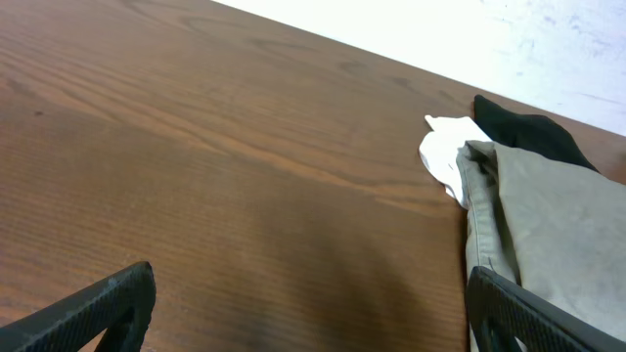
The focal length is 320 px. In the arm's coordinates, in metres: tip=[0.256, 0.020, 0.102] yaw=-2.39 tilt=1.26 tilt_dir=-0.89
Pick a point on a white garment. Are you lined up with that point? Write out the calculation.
White garment: pixel (455, 130)
Going straight down, the gripper lands: below the image
Gap right in the image ≈ 0.209 m
Gap up in the image ≈ 0.293 m
Image right, in the arm's axes = (cos(yaw), sin(yaw)) = (cos(-2.39), sin(-2.39)) = (-0.731, -0.683)
Image up, in the arm's axes = (-sin(yaw), cos(yaw)) = (0.683, -0.731)
Move = gap right × image right + gap up × image up = 0.209 × (-0.731, -0.683) + 0.293 × (0.683, -0.731) = (0.047, -0.357) m
Goal = tip + move = (0.256, 0.020) + (0.047, -0.357) = (0.303, -0.337) m
Distance to move = √(0.047² + (-0.357)²) = 0.360 m
Lined up (within 0.02 m)? 0.360 ≥ 0.02, so no
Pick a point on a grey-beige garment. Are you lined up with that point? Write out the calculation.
Grey-beige garment: pixel (546, 213)
Going straight down, the gripper lands: below the image
Gap right in the image ≈ 0.205 m
Gap up in the image ≈ 0.120 m
Image right, in the arm's axes = (cos(yaw), sin(yaw)) = (cos(-2.39), sin(-2.39)) = (-0.731, -0.683)
Image up, in the arm's axes = (-sin(yaw), cos(yaw)) = (0.683, -0.731)
Move = gap right × image right + gap up × image up = 0.205 × (-0.731, -0.683) + 0.120 × (0.683, -0.731) = (-0.068, -0.228) m
Goal = tip + move = (0.256, 0.020) + (-0.068, -0.228) = (0.188, -0.208) m
Distance to move = √((-0.068)² + (-0.228)²) = 0.238 m
Lined up (within 0.02 m)? 0.238 ≥ 0.02, so no
